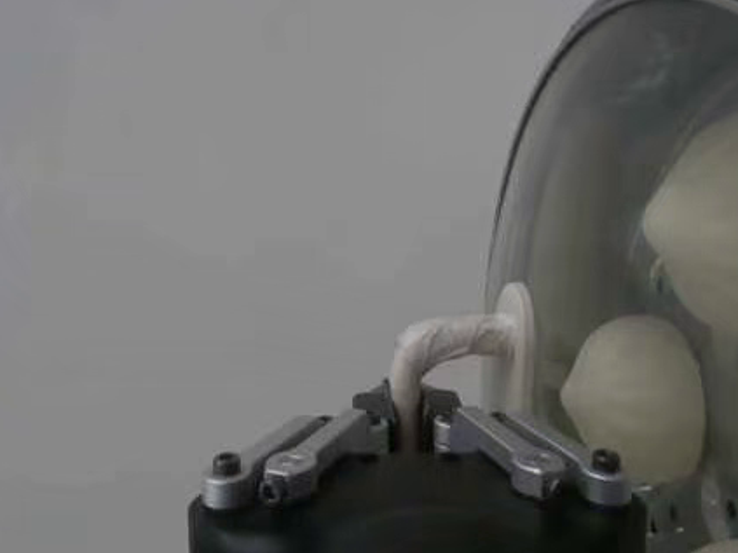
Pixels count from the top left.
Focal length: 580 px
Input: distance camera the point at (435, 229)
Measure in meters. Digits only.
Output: 0.518
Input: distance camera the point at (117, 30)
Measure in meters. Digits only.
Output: 0.485
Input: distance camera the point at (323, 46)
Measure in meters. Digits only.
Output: 0.495
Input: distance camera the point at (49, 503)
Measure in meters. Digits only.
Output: 0.532
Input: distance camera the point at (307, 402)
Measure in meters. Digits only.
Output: 0.531
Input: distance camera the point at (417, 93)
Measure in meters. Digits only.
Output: 0.504
